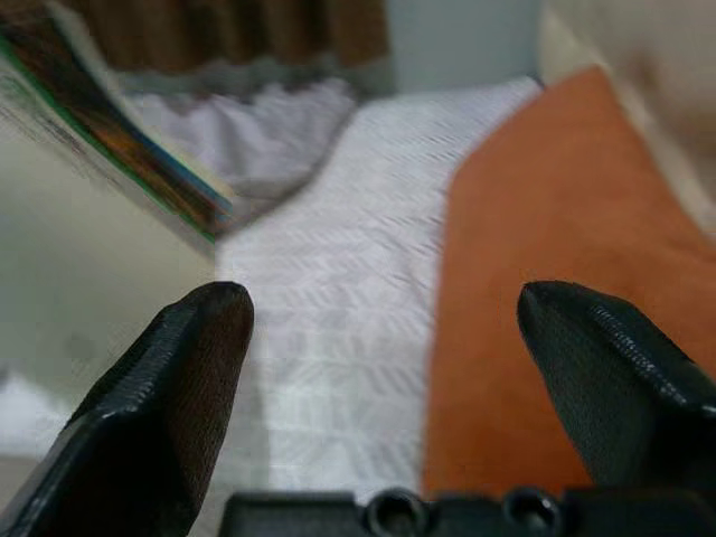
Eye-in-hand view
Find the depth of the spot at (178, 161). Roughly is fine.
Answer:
37 centimeters
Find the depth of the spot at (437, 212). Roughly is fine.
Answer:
64 centimeters
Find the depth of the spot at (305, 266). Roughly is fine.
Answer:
59 centimeters
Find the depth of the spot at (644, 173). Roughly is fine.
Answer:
33 centimeters
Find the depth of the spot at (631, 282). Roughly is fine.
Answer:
25 centimeters
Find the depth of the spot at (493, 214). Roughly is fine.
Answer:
40 centimeters
